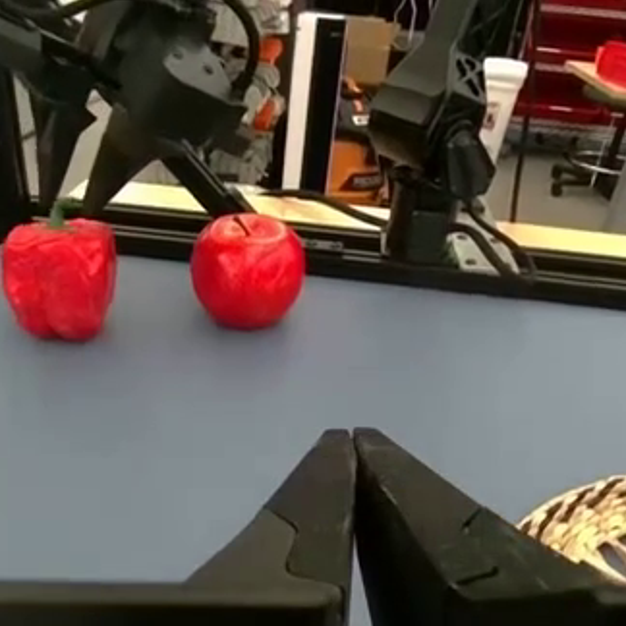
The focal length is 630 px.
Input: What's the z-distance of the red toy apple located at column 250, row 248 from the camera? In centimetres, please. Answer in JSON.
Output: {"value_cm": 41.4}
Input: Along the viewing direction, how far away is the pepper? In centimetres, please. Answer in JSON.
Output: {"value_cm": 38.5}
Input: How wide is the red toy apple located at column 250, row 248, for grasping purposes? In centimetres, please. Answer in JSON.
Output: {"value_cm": 7.6}
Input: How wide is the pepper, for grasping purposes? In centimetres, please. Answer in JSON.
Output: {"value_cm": 6.9}
